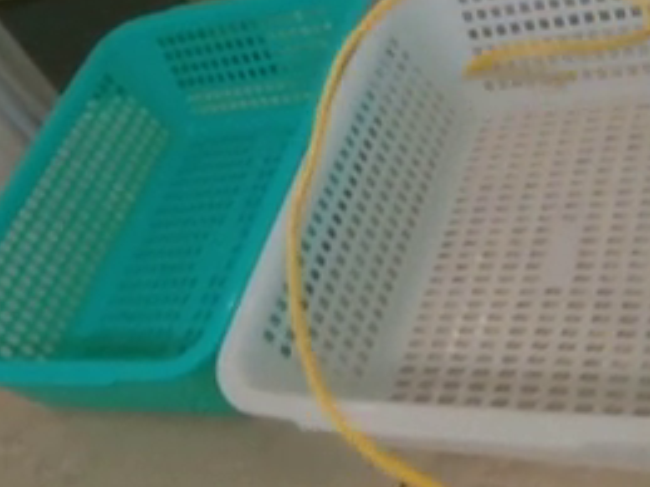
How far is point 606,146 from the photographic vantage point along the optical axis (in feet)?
2.094

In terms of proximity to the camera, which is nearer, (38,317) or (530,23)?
(530,23)

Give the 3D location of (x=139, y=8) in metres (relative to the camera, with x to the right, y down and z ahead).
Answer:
(-0.551, -0.699, 2.913)

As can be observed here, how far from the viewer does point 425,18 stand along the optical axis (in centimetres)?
68.4

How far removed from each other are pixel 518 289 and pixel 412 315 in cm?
6.8

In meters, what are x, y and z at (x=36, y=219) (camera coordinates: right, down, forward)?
(-0.218, -0.019, 0.752)

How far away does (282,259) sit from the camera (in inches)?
22.20

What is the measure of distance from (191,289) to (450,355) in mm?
227

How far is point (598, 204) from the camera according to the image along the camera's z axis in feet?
2.003

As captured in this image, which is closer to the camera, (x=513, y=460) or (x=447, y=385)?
(x=513, y=460)

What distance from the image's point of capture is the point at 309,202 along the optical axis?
23.09 inches

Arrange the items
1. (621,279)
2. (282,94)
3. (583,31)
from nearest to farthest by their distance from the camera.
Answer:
(621,279)
(583,31)
(282,94)

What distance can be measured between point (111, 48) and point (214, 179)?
14.2 cm

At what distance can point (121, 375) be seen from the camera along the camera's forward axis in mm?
554

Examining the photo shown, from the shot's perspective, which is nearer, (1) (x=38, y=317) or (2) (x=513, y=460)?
(2) (x=513, y=460)

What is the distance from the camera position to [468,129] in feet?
2.306

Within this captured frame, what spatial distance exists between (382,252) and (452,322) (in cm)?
6.3

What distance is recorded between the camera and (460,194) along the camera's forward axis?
0.669m

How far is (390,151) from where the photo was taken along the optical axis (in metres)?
0.649

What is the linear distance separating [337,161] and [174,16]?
274 millimetres

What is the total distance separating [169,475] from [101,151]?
0.965 feet

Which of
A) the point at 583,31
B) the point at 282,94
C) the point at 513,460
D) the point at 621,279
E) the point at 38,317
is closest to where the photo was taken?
the point at 513,460

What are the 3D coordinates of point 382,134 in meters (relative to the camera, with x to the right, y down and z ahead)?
(0.038, -0.072, 0.646)
